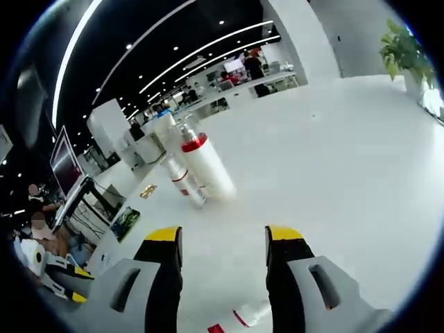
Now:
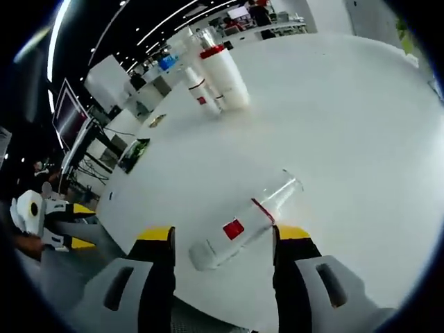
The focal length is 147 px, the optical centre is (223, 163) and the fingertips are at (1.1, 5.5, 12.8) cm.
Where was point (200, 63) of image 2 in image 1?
[182, 155]
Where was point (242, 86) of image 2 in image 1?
[226, 180]
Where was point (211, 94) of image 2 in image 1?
[193, 186]
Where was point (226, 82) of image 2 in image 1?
[208, 178]
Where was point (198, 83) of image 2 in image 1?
[180, 177]
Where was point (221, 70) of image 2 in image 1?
[203, 166]
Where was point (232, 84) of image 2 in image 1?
[214, 181]
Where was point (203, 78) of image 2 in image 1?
[186, 170]
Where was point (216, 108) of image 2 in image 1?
[200, 199]
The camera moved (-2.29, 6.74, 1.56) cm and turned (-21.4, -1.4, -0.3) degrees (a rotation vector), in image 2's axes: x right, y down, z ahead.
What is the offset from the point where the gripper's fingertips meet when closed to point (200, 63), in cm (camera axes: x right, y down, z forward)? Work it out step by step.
Same point in image 1: (182, 155)
Lens distortion: too large to triangulate
Estimated depth ≈ 20.0 cm
Right of the camera ≈ -3.8 cm
Down from the camera ≈ -16.6 cm
From the fingertips = (right, down, depth) - fingertips = (-3.8, -16.6, 20.0) - (1.1, 5.5, 12.8) = (-4.9, -22.1, 7.2) cm
Would closing now pinch that exact spot? no
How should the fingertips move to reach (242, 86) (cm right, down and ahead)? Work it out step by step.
Same point in image 1: (226, 180)
Lens distortion: too large to triangulate
Estimated depth ≈ 22.8 cm
Right of the camera ≈ 3.3 cm
Down from the camera ≈ -13.4 cm
From the fingertips = (right, down, depth) - fingertips = (3.3, -13.4, 22.8) - (1.1, 5.5, 12.8) = (2.2, -18.9, 10.0) cm
Would closing now pinch that exact spot? no
